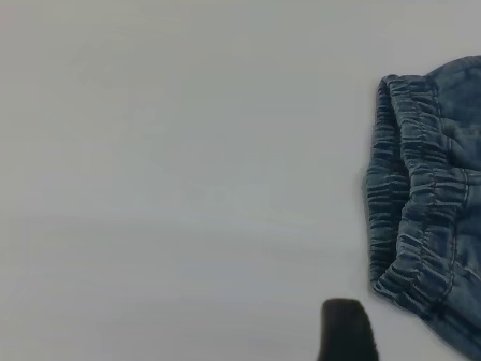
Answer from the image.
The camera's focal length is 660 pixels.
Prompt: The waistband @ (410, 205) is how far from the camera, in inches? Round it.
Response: ~21 in

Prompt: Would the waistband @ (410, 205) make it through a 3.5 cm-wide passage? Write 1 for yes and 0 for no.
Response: 0

